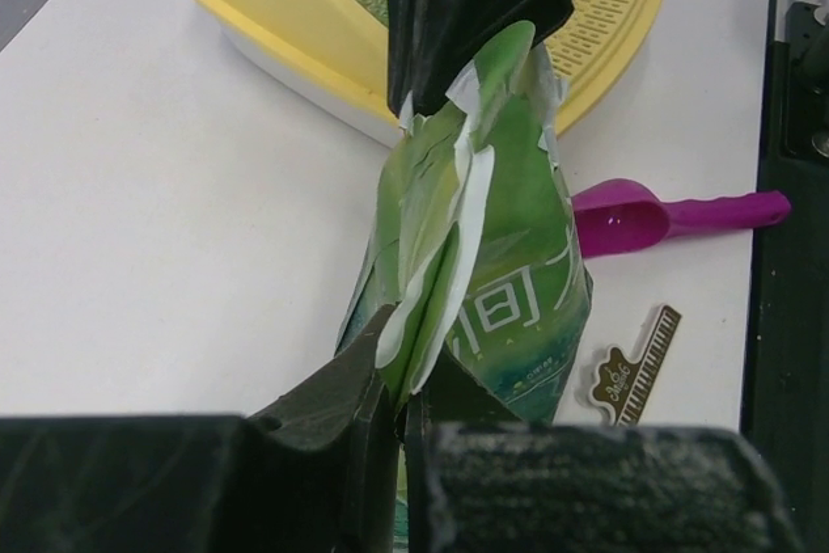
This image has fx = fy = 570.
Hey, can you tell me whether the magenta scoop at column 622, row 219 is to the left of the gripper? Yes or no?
No.
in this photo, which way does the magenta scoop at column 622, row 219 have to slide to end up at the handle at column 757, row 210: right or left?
Right.
